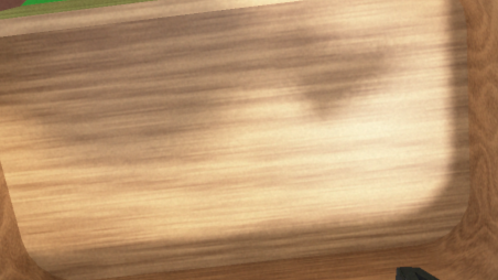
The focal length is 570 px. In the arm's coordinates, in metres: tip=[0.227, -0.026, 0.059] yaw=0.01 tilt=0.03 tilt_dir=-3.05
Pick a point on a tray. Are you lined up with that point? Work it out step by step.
Tray: pixel (242, 142)
Where the gripper would land: (222, 165)
Error right in the image ≈ 0.006 m
Error up in the image ≈ 0.008 m
Image right, in the arm's axes = (cos(yaw), sin(yaw)) = (cos(0.01), sin(0.01)) = (1.000, 0.010)
Image up, in the arm's axes = (-sin(yaw), cos(yaw)) = (-0.010, 1.000)
Move = error right * image right + error up * image up = 0.006 * (1.000, 0.010) + 0.008 * (-0.010, 1.000) = (0.006, 0.008) m
Target = tip + move = (0.227, -0.026) + (0.006, 0.008) = (0.233, -0.018) m
Distance to move = sqrt(0.006^2 + 0.008^2) = 0.010 m
Lined up (within 0.02 m)? 0.010 < 0.02, so yes
